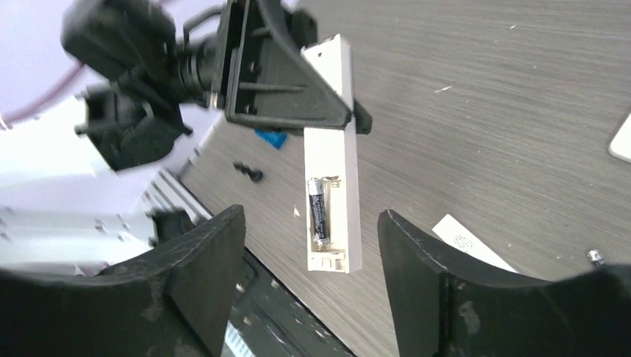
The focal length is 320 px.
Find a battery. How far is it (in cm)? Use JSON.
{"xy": [316, 182], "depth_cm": 20.5}
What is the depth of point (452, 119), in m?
0.447
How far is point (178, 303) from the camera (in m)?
0.080
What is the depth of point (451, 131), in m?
0.442
